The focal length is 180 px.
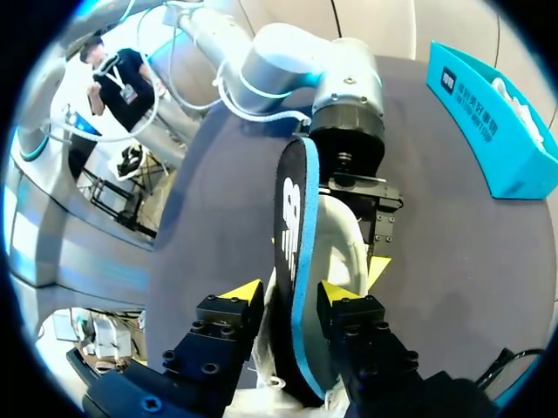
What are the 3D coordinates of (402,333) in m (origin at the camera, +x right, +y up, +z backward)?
(0.128, -0.138, -0.149)

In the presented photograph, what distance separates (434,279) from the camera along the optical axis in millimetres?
162

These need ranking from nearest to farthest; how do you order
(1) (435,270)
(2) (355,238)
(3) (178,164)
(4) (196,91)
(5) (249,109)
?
(2) (355,238) → (1) (435,270) → (5) (249,109) → (3) (178,164) → (4) (196,91)

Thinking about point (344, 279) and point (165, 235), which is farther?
point (165, 235)

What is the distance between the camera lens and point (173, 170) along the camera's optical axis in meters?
1.729

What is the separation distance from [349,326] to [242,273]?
0.188 meters

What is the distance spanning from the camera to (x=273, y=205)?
261 mm

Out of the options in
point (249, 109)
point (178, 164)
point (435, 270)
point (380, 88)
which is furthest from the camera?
point (178, 164)

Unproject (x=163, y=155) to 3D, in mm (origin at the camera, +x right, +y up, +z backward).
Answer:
(-1051, 485, -1186)

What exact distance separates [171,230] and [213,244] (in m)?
0.120

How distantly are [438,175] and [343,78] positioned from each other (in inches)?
7.80

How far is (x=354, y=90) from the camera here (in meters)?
0.169

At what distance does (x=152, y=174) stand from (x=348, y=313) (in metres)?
2.613

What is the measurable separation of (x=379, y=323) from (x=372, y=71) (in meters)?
0.286

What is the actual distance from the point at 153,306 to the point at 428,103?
721 millimetres

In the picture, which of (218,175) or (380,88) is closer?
(380,88)

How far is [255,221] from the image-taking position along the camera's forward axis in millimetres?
259

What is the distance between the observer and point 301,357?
84 mm

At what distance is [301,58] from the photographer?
0.578 feet

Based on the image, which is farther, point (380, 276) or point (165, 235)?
point (165, 235)

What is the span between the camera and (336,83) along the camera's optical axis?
17.9 centimetres

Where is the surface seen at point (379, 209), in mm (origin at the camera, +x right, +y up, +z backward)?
(90, 5, -172)

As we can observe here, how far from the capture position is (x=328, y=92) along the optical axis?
0.599 feet
